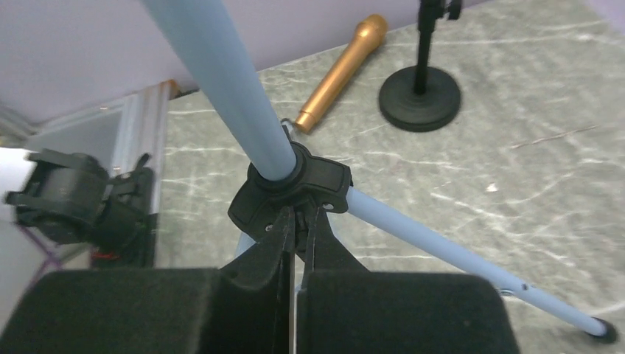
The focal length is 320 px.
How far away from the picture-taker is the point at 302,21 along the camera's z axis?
1.782 ft

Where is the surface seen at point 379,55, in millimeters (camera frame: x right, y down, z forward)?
(100, -197, 525)

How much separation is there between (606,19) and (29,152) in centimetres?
76.3

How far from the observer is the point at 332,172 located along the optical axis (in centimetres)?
15.4

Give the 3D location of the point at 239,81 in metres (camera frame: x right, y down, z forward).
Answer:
(-0.025, -0.030, 0.103)

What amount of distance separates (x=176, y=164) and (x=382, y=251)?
0.338m

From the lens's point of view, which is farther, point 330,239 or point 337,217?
point 337,217

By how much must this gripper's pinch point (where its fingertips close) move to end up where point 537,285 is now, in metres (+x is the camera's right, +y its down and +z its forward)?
(0.225, 0.091, 0.167)

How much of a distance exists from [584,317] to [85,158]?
0.501 metres

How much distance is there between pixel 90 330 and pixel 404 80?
1.567 ft

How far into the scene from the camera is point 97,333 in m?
0.030

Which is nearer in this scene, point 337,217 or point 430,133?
point 337,217

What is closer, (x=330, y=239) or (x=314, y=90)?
(x=330, y=239)

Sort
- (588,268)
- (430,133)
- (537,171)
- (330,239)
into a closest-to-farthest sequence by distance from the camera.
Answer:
(330,239)
(588,268)
(537,171)
(430,133)

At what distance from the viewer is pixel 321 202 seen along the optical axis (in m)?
0.158

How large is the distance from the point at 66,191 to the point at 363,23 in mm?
458

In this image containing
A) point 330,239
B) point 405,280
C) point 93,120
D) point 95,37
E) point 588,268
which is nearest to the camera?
point 405,280

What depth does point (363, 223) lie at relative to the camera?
0.386m

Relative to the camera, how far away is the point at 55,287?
33 mm

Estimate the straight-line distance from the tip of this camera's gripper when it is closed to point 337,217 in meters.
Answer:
0.251

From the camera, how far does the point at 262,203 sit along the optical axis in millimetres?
153

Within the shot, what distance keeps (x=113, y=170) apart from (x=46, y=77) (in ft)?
0.707

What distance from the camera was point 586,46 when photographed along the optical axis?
0.450m

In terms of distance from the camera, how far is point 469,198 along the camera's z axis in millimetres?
374

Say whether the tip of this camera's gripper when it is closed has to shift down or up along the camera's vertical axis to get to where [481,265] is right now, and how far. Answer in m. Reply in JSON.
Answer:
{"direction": "down", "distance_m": 0.039}

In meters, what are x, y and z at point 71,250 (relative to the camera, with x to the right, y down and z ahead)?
(-0.354, 0.107, 0.454)

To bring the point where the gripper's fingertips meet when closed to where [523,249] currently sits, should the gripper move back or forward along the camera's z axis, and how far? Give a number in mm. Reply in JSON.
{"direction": "forward", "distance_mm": 186}
